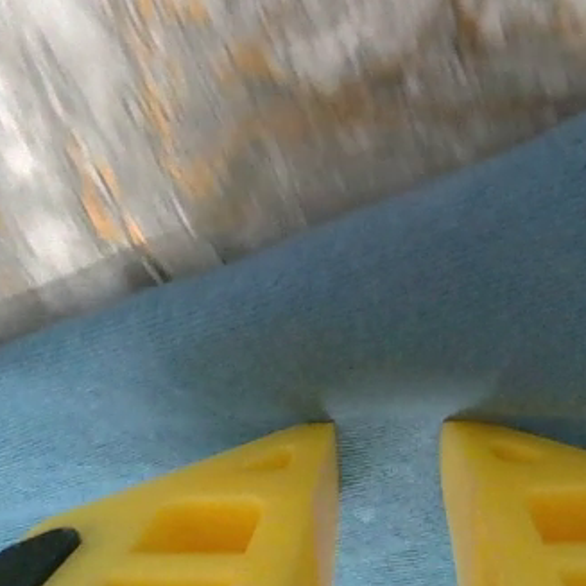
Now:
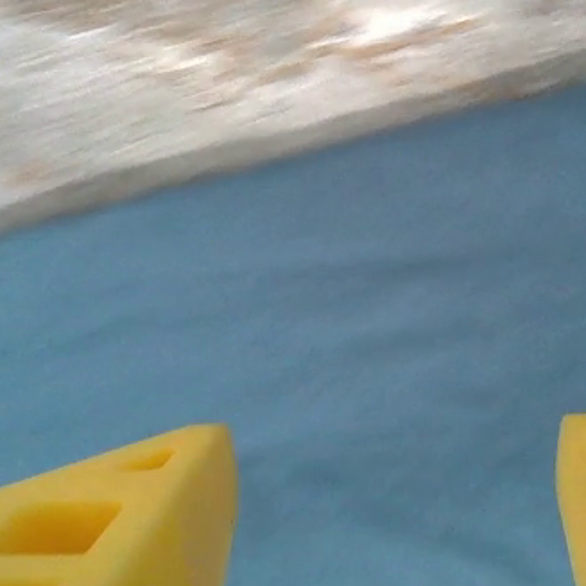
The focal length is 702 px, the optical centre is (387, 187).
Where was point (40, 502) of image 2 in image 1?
on the gripper
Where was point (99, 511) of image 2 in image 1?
on the gripper
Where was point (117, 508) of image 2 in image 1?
on the gripper
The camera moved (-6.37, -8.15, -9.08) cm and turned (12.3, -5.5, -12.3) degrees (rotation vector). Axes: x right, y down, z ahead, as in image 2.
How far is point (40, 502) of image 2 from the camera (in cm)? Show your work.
In image 1: it moves with the camera, so can't triangulate
Estimated depth ≈ 7.1 cm
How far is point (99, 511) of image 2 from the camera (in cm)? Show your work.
In image 1: it moves with the camera, so can't triangulate
Estimated depth ≈ 7.1 cm
